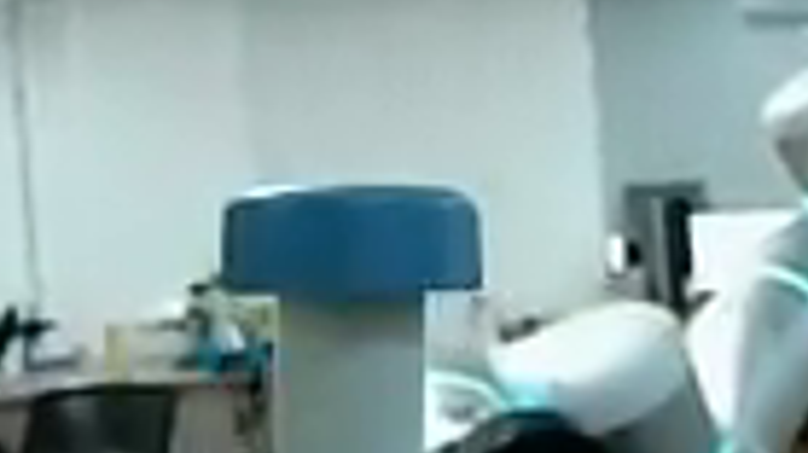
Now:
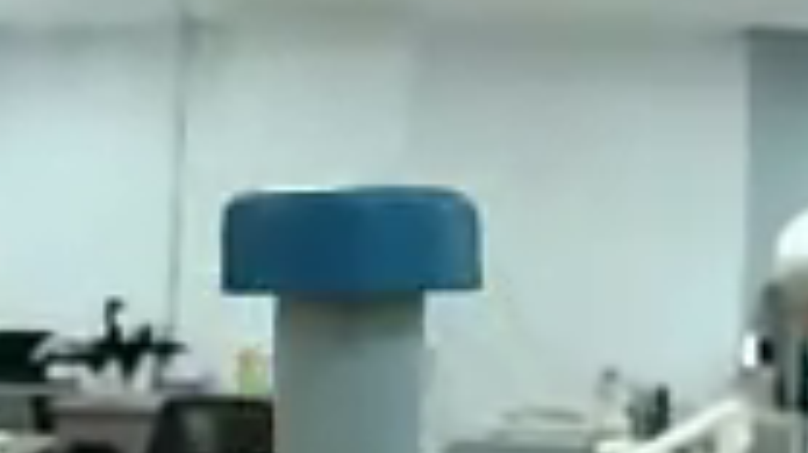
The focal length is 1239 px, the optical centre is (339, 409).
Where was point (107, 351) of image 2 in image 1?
out of view
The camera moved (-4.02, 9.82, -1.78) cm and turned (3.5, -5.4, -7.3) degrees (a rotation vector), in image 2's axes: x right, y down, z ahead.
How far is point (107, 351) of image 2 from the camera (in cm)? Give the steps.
Same point in image 1: out of view, so can't triangulate
Estimated depth: about 493.4 cm
